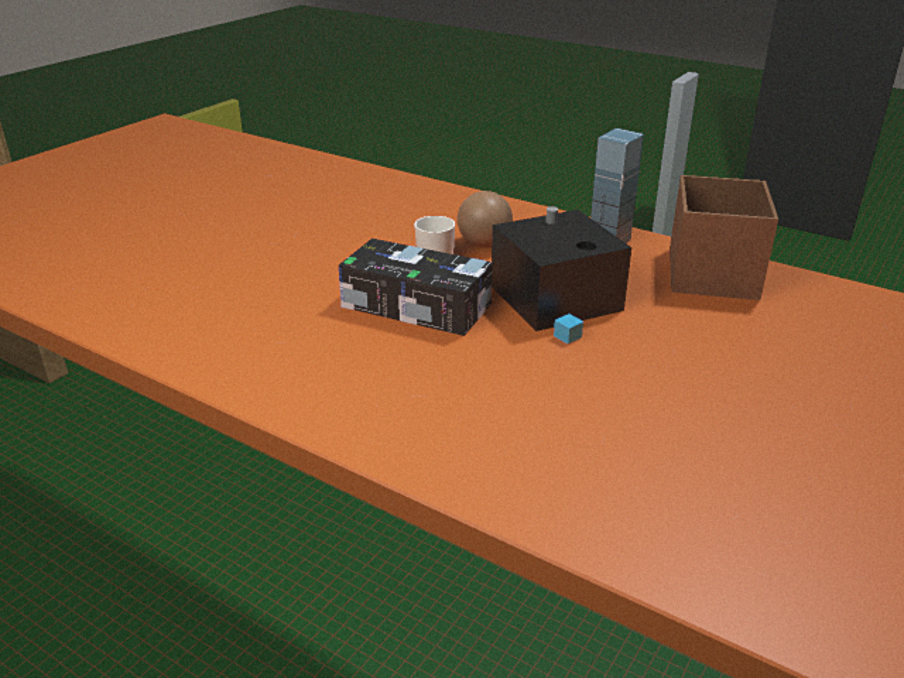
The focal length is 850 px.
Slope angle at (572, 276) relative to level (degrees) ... 90
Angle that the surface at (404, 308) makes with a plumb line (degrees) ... 0
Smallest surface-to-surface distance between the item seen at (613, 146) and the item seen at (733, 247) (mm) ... 49
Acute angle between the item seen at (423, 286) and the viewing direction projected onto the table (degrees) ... 66
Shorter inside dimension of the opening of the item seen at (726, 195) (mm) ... 86
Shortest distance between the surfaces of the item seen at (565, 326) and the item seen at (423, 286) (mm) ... 81
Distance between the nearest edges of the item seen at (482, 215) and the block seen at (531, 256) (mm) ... 65
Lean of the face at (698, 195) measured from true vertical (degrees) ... 0
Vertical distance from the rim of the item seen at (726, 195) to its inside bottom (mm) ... 91
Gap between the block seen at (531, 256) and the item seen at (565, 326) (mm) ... 10
